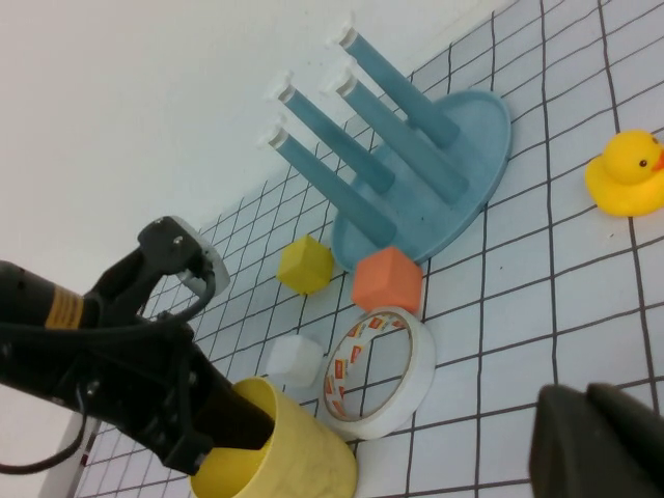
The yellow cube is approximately 2 inches in width.
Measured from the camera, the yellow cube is 19 inches away.
